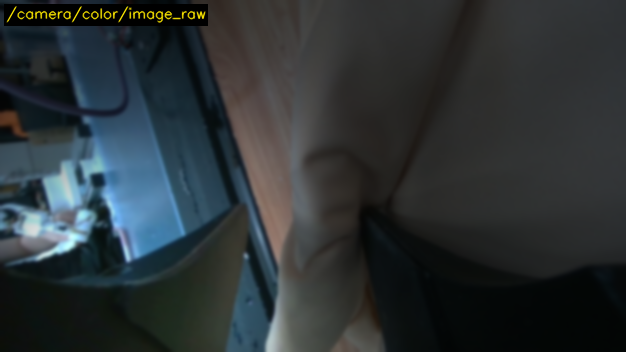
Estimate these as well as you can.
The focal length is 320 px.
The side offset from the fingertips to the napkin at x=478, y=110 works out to 6cm to the right.
